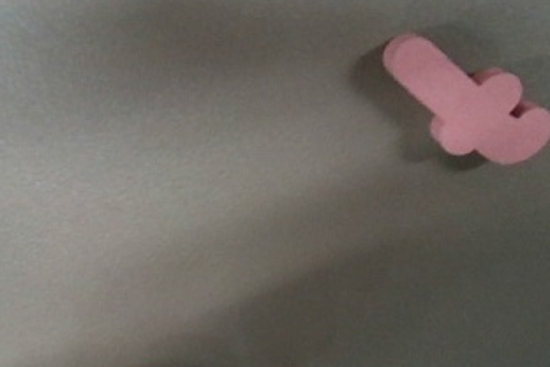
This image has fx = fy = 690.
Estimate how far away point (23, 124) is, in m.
0.13
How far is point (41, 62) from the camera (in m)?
0.13
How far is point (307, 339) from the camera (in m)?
0.15
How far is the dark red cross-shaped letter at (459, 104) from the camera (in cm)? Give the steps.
Real size ≈ 3.2 cm
Edge pixels: (391, 76), (547, 141)
Size in the image = √((547 − 391)² + (141 − 76)²) = 169 px
Distance from the camera = focal length × real size / size in the image = 690 × 3.2 / 169 = 13.1 cm
